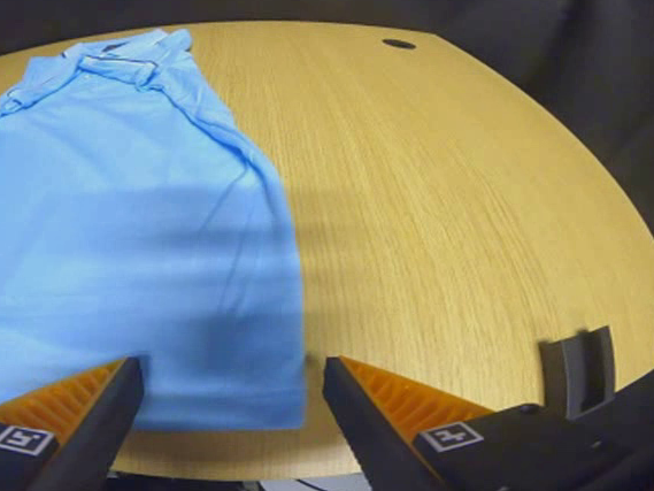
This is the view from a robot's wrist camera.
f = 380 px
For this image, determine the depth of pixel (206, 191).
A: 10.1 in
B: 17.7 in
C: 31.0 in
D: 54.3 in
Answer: A
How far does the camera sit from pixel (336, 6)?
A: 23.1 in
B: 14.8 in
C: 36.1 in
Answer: A
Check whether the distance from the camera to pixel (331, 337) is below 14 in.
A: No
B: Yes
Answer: B
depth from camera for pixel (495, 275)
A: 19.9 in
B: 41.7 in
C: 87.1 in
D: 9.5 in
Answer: D
